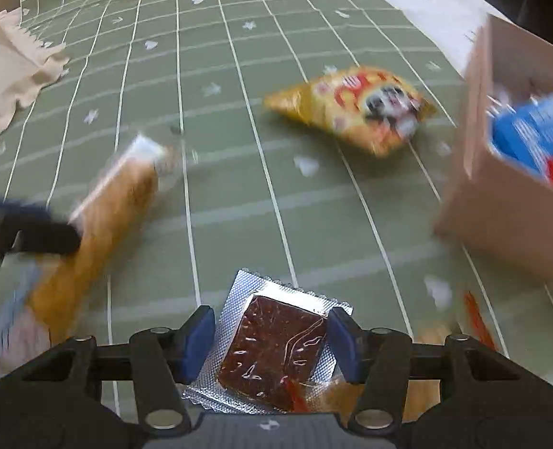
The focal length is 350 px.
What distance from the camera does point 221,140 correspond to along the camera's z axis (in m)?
0.235

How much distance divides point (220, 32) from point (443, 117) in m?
0.225

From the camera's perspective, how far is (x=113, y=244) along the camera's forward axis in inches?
6.91

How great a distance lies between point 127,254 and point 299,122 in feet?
0.472

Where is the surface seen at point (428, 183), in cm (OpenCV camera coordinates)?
(9.7, -2.7, 21.3)

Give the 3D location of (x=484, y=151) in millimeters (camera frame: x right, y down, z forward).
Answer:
(94, -33, 140)

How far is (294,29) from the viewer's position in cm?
31.6

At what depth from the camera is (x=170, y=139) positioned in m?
0.237

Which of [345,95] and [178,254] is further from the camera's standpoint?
[345,95]

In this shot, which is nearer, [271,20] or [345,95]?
[345,95]

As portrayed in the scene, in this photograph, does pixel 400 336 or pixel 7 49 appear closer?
pixel 400 336

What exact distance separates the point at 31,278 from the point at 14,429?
0.131 m

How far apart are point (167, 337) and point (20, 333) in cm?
10.1

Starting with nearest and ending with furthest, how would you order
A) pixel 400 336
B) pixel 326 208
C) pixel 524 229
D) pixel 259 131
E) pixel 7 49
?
pixel 400 336, pixel 524 229, pixel 326 208, pixel 259 131, pixel 7 49

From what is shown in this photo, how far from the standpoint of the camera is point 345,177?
0.216m

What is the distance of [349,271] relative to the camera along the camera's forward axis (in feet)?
0.602

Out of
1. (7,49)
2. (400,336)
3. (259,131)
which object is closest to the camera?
(400,336)

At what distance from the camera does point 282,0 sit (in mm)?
356

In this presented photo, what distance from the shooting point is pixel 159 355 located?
80mm

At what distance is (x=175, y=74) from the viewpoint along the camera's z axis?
0.917ft

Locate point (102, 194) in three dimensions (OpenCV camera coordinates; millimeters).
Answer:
(-92, -16, 173)

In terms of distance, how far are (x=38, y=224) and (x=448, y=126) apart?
0.266m

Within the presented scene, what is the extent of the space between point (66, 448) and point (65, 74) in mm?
367
